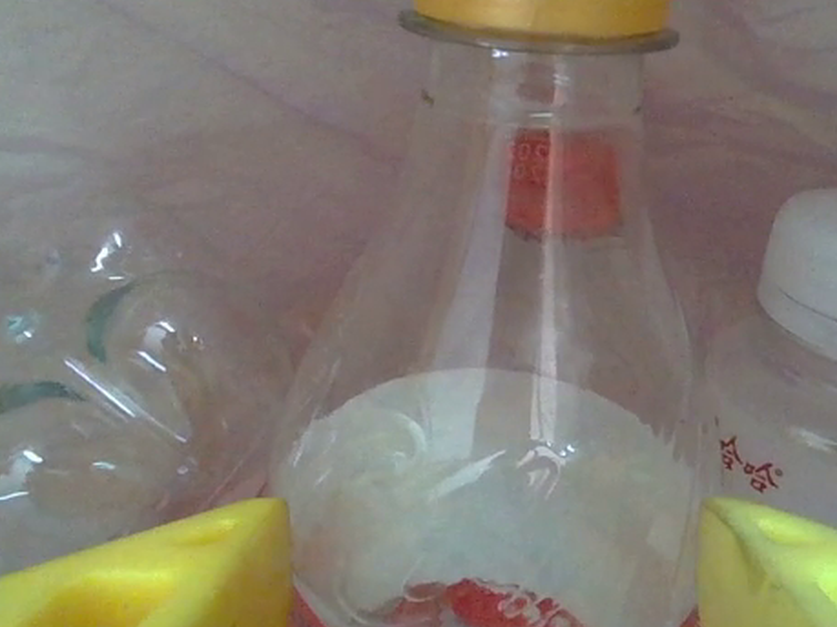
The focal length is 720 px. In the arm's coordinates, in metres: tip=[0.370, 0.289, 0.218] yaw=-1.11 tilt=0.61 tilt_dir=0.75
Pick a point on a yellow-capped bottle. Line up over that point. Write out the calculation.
Yellow-capped bottle: at (487, 471)
Where the gripper would land: (516, 511)
Offset right in the image ≈ -0.004 m
Offset up in the image ≈ 0.007 m
Image right, in the arm's axes = (cos(yaw), sin(yaw)) = (cos(-1.11), sin(-1.11)) = (0.445, -0.896)
Image up, in the arm's axes = (-sin(yaw), cos(yaw)) = (0.896, 0.445)
Move = offset right × image right + offset up × image up = -0.004 × (0.445, -0.896) + 0.007 × (0.896, 0.445) = (0.004, 0.007) m
New position = tip + move = (0.370, 0.289) + (0.004, 0.007) = (0.374, 0.296) m
Length of the move = √(0.004² + 0.007²) = 0.008 m
Lined up to begin with (within 0.02 m)? 0.008 < 0.02, so yes
